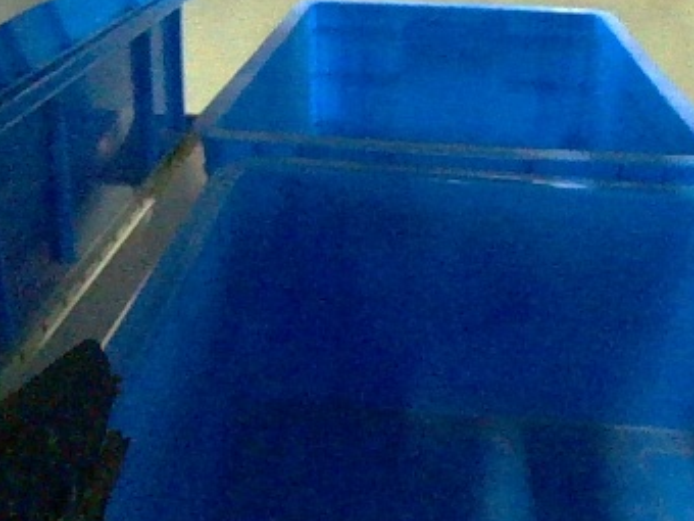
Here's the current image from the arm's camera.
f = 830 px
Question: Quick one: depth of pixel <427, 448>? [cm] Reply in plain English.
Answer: Pixel <427, 448> has a depth from the camera of 48.8 cm.

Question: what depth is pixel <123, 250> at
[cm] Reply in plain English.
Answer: Pixel <123, 250> is at a depth of 68.6 cm.

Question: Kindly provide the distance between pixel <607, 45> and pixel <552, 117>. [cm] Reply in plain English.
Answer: In the real scene, pixel <607, 45> and pixel <552, 117> are separated by 11.8 cm, point to point.

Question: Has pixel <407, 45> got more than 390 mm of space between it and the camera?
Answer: yes

